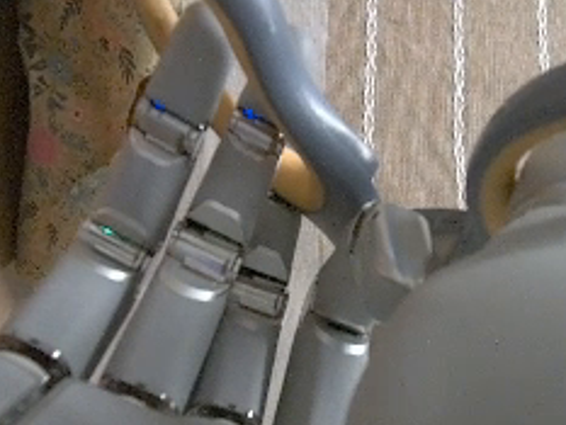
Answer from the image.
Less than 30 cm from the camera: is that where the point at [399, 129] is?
No
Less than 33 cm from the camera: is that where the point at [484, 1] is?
No
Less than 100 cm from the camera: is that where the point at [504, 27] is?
Yes
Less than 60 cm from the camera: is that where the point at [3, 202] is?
Yes
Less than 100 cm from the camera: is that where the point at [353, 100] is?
Yes
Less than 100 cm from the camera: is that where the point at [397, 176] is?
Yes
